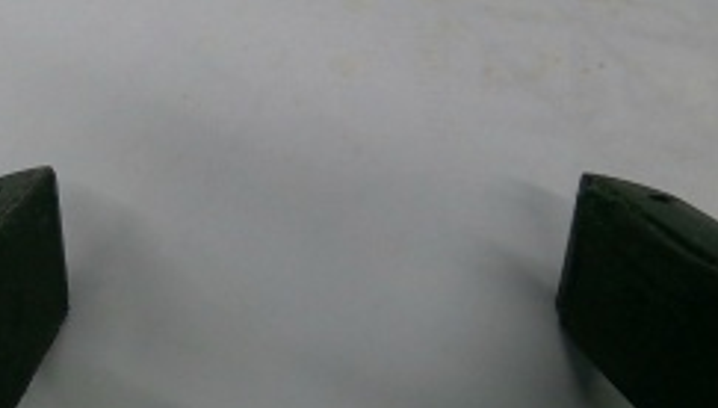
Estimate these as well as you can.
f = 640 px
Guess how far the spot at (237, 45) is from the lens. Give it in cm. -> 12.4 cm
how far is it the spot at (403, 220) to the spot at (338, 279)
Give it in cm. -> 1.6 cm
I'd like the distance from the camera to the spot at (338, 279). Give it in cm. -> 10.6 cm
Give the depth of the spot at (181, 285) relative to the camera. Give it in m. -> 0.101 m
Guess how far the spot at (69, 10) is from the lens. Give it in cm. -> 12.1 cm
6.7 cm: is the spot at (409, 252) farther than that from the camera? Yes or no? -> yes
